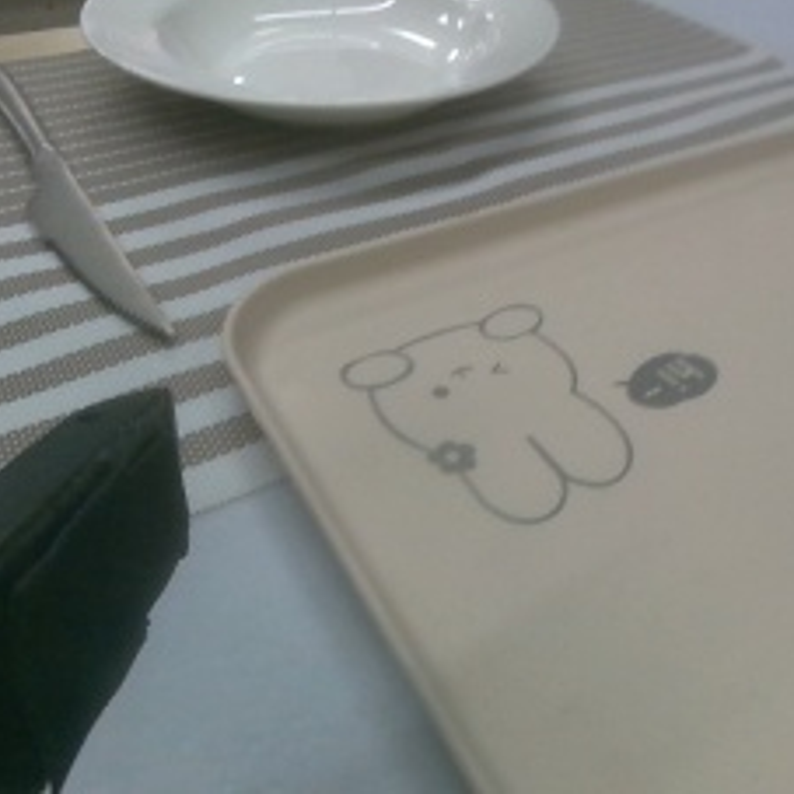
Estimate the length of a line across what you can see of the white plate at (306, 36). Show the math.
Actual size ≈ 19.2 cm
Edge pixels: (89, 40), (554, 40)
Apparent size = 554 - 89 = 465 px
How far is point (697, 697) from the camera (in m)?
0.157
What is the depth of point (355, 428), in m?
0.202
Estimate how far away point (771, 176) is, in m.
0.316
